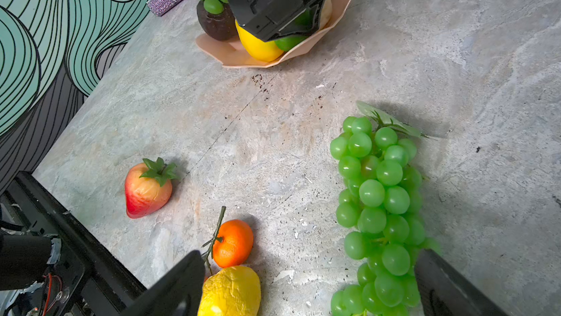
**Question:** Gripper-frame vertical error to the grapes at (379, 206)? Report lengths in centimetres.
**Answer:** You'd move 2.7 centimetres down.

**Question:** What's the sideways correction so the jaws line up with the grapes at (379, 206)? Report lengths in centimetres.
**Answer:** Close to 5.1 centimetres right.

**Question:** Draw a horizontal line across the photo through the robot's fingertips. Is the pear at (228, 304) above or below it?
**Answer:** In the photo, the pear at (228, 304) is below the robot's fingertips.

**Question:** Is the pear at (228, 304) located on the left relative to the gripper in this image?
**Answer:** yes

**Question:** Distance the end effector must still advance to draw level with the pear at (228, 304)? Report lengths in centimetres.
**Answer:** 3.9 centimetres from the fingertips.

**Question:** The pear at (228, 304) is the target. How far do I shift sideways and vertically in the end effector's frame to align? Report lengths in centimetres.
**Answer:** The gripper should go 6.1 centimetres left and 10.2 centimetres down.

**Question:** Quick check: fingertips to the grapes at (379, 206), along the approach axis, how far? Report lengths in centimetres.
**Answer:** 5.8 centimetres from the fingertips.

